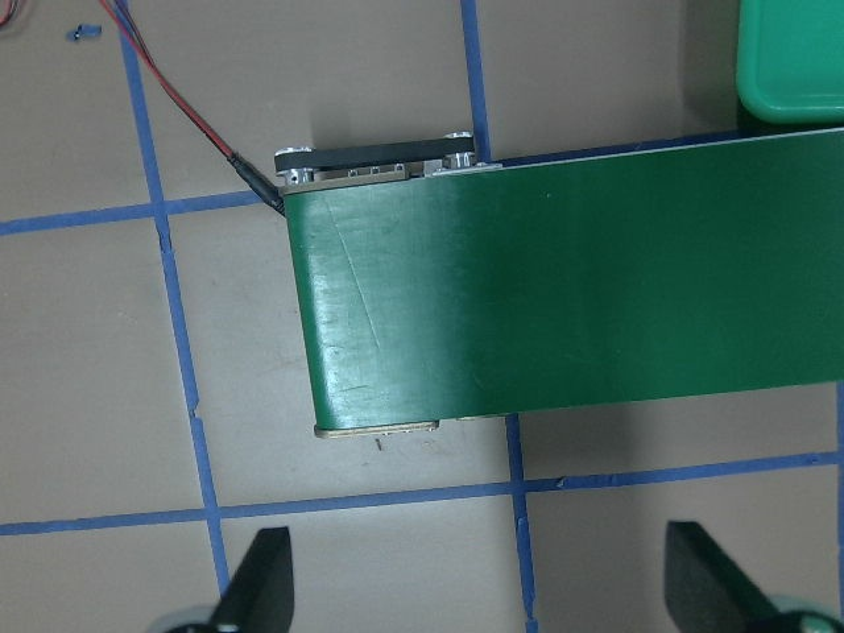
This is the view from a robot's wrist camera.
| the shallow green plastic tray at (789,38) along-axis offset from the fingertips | 271 mm. |
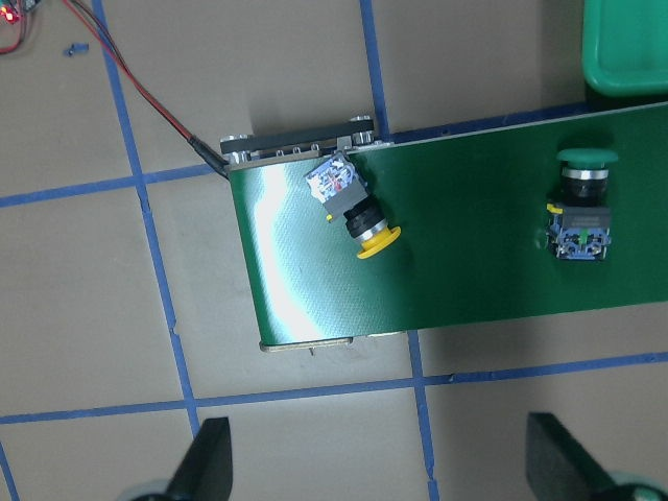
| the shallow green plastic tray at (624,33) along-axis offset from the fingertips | 263 mm. |
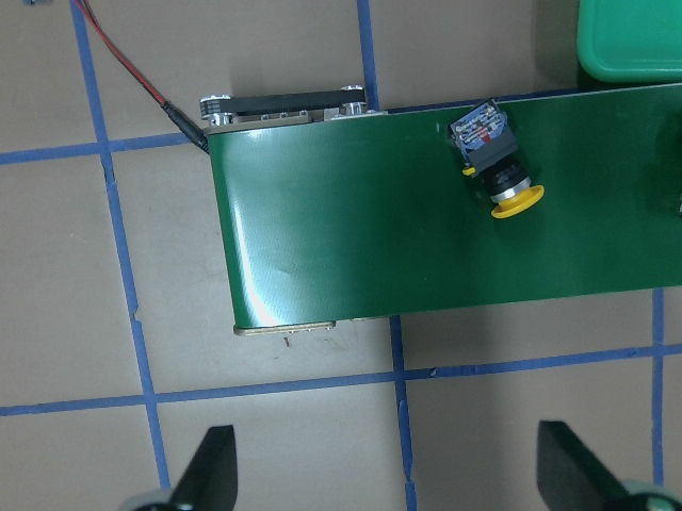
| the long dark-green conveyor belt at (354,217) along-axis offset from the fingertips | 216 mm. |
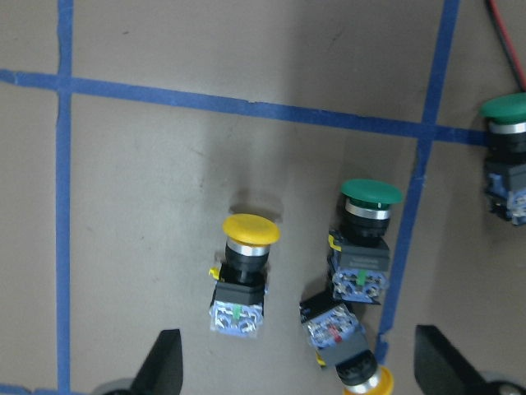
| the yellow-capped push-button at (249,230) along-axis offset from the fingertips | 86 mm. |
